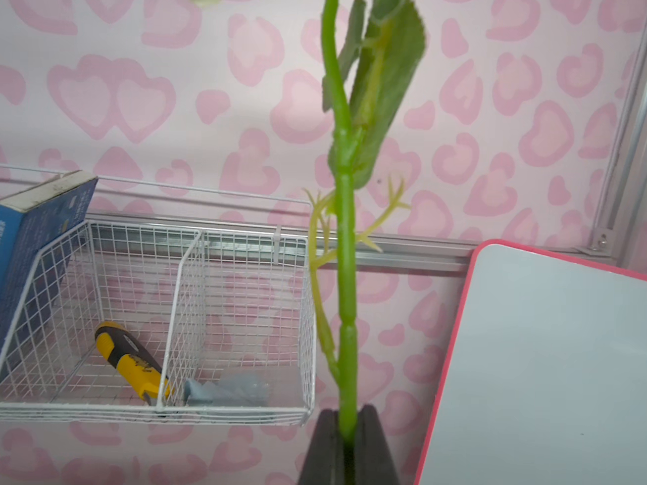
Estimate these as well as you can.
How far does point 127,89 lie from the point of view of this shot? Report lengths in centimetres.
35.6 centimetres

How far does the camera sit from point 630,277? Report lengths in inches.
12.3 inches

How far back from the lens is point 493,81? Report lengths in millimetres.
379 millimetres

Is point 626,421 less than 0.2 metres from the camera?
no

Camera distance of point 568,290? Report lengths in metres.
0.335 metres

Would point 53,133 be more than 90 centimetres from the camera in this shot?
no

